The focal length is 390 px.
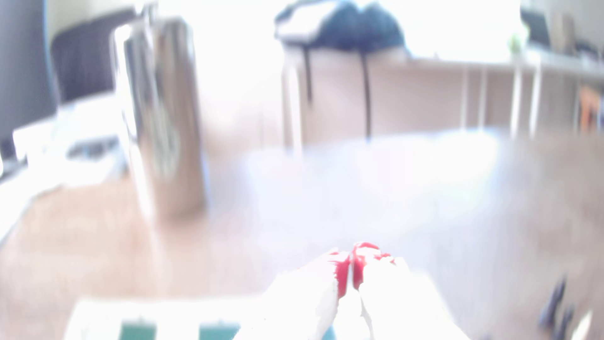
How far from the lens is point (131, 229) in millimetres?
419

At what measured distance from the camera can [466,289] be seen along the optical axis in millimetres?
317

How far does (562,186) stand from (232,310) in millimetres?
516

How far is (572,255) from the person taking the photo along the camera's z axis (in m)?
0.34

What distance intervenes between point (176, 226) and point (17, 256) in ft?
0.81

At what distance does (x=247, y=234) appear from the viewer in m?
0.42

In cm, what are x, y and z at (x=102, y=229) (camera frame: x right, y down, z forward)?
(-27.1, 6.6, 41.7)

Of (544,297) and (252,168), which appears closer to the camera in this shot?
(544,297)

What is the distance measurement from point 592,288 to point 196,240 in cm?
43.5

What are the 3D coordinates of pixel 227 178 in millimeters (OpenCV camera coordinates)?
(-131, 1, 556)

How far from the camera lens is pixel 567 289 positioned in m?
0.29

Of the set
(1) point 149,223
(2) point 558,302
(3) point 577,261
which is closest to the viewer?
(2) point 558,302

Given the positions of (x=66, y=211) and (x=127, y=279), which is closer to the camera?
(x=127, y=279)

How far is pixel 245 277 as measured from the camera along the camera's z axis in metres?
0.35

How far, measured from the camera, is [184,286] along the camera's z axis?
0.33 meters

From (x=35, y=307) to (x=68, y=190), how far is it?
0.31m

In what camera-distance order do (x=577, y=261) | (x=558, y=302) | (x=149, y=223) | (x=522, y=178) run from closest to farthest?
1. (x=558, y=302)
2. (x=577, y=261)
3. (x=149, y=223)
4. (x=522, y=178)

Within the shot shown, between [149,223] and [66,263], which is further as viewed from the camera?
[149,223]

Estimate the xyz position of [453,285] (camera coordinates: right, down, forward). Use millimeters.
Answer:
(125, 99, 325)

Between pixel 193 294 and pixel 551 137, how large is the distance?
0.80 metres

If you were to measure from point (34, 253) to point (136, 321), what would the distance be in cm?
21.5

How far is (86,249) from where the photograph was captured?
0.37 metres

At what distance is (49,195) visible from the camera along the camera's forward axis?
50.5 cm
